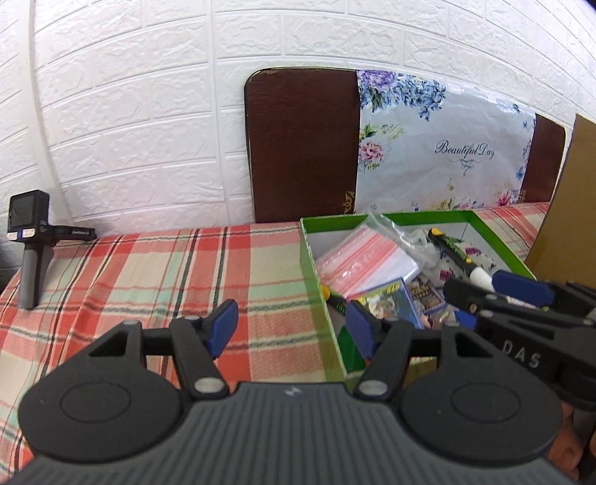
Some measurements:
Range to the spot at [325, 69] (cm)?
Close to 34.6 centimetres.
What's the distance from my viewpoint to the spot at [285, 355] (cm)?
It's about 26.7 centimetres away.
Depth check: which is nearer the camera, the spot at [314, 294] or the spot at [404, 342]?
The nearer one is the spot at [404, 342].
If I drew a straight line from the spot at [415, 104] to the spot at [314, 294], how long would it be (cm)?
Just about 34.3 centimetres.
